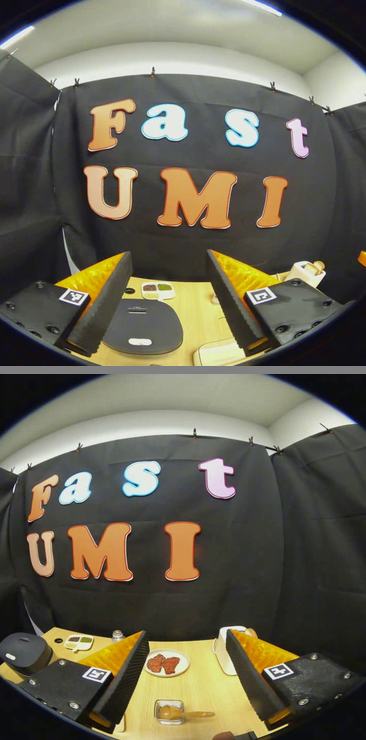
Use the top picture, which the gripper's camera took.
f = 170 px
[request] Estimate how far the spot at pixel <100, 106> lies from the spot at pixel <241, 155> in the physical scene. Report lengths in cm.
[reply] about 83.5 cm
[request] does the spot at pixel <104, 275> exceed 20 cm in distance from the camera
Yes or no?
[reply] no
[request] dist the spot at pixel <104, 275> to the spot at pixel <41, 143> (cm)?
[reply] about 99.7 cm
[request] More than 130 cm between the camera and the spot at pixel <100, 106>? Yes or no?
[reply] no
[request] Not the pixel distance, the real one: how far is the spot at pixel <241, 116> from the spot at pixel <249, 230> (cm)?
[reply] about 66.0 cm
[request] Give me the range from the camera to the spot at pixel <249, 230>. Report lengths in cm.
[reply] about 74.4 cm
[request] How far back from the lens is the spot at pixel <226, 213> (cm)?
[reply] about 74.9 cm
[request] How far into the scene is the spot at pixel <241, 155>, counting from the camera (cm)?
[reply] about 73.8 cm
